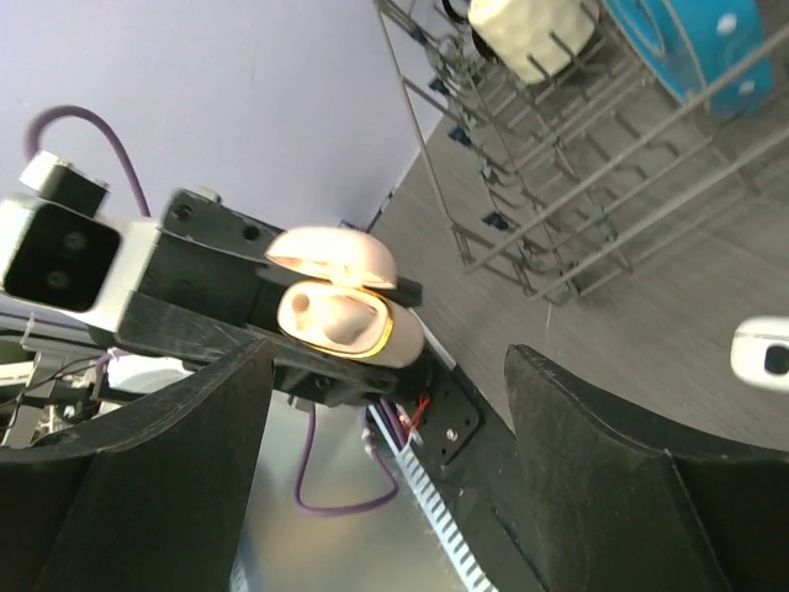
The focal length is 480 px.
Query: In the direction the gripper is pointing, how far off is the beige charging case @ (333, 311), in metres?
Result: Close to 0.012 m.
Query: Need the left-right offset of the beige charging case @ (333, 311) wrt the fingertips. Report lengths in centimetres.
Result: Probably 1.7 cm to the left.
